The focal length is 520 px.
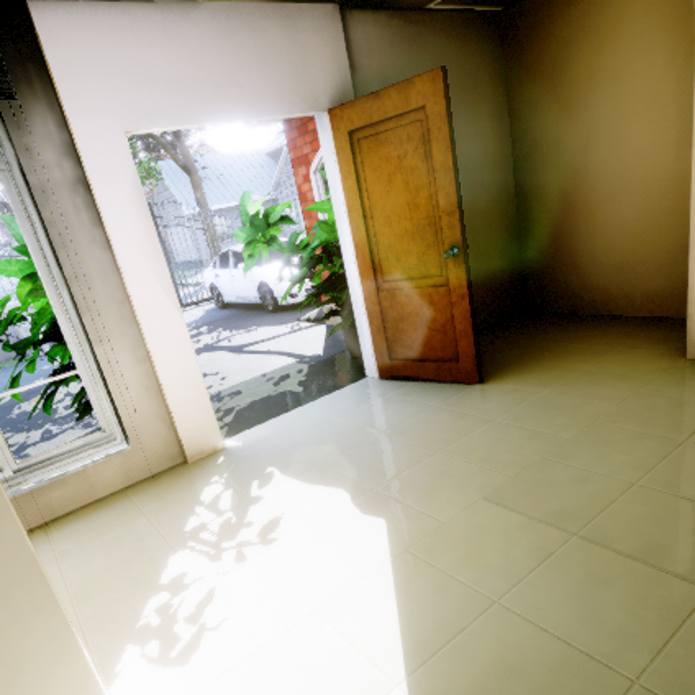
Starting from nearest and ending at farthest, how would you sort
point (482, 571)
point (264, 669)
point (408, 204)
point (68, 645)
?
point (68, 645), point (264, 669), point (482, 571), point (408, 204)

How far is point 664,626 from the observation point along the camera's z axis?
158cm

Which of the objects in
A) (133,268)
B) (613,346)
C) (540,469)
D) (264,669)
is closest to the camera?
(264,669)

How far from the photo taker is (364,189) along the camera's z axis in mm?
4102

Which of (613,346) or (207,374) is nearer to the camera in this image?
(613,346)

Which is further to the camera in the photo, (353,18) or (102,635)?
(353,18)

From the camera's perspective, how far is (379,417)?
148 inches

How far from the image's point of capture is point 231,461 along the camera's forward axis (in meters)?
3.52

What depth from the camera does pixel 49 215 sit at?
3.12m

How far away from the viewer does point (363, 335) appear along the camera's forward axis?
15.1ft

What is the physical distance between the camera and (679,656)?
1.47 meters

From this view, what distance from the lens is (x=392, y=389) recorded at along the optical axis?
168 inches

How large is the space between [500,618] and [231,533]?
4.75 feet

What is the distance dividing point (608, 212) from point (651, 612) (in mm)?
3957

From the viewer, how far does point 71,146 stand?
3.17 metres

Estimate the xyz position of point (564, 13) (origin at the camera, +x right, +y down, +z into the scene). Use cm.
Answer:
(178, -268, 468)

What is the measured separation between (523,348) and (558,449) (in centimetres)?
191

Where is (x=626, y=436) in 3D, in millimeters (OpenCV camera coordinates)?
(1506, 498, 2786)

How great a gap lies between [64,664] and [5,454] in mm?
2135

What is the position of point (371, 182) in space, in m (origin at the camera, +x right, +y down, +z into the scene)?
(0.18, -1.18, 4.06)

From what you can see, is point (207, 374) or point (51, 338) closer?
point (51, 338)

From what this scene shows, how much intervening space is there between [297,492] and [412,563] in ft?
3.19

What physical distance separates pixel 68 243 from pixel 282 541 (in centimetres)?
215
